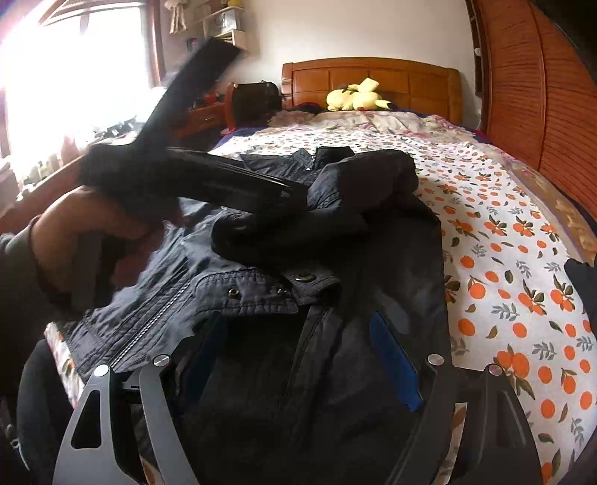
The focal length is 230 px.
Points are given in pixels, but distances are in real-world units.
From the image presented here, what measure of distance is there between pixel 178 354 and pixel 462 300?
25.9 cm

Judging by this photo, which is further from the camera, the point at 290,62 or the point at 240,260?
the point at 290,62

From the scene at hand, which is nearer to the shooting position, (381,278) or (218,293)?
(218,293)

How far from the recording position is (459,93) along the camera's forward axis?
111.7cm

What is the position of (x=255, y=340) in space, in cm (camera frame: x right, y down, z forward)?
(-3.3, 6.5, 16.1)

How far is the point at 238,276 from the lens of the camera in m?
0.196

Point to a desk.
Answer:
(44, 193)

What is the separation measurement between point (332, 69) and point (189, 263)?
76.99 inches

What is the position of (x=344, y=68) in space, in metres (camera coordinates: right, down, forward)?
(0.370, -1.488, 1.372)

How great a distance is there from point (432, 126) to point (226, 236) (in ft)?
4.919

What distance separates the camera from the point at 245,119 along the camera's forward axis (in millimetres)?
1324

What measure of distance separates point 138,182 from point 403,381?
0.153 meters

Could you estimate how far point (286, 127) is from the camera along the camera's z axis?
4.193ft

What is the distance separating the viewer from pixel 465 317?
182mm

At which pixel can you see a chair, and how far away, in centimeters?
(253, 100), 132.6 centimeters

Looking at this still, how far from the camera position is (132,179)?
0.095 meters

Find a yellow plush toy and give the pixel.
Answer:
(355, 97)

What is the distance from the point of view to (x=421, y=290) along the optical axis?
196 millimetres

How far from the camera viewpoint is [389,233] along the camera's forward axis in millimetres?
276

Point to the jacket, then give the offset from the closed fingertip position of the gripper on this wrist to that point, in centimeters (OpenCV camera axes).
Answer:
(335,223), offset (3.8, -6.8, 10.7)

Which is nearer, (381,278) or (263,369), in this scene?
(263,369)
